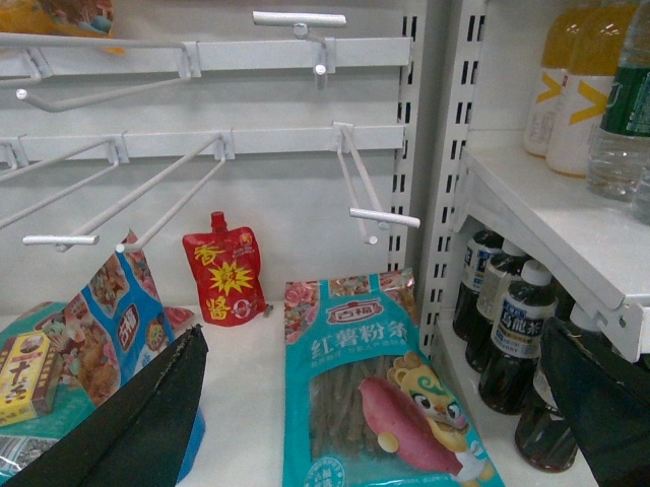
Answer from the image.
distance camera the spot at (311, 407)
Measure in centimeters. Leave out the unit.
44.5
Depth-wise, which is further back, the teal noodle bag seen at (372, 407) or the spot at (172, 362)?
teal noodle bag seen at (372, 407)
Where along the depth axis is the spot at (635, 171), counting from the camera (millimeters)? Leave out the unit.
364
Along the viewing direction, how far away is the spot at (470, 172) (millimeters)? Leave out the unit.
523
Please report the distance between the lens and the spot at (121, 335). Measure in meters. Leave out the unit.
0.347
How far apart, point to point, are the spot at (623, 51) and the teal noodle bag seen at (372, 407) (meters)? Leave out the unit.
0.404
